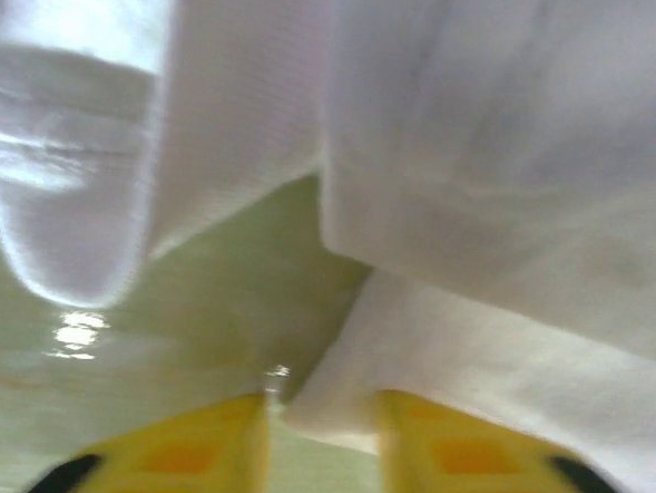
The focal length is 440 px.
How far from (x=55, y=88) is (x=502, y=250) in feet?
0.259

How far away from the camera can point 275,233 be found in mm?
78

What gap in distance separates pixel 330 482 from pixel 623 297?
74 millimetres

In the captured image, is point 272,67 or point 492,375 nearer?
point 272,67

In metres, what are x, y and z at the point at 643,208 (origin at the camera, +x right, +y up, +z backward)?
(0.055, 0.007, -0.077)

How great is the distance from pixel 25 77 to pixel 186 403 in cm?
6.2

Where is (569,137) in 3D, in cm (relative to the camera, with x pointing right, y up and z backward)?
(3.9, 1.8, -7.2)

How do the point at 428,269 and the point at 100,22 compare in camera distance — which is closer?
the point at 100,22

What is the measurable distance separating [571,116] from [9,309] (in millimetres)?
98

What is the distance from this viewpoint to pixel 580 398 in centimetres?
9.7

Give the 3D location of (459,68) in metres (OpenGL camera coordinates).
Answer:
(0.020, 0.028, -0.068)

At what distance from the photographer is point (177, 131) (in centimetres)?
6.8

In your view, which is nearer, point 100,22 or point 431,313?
point 100,22

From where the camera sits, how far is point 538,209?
0.257ft

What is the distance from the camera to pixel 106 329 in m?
0.076

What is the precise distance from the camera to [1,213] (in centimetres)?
6.7

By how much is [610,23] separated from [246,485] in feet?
0.291

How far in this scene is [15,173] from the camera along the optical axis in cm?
6.5

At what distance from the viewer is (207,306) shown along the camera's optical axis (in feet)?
0.260

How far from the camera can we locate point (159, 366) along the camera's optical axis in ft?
0.264
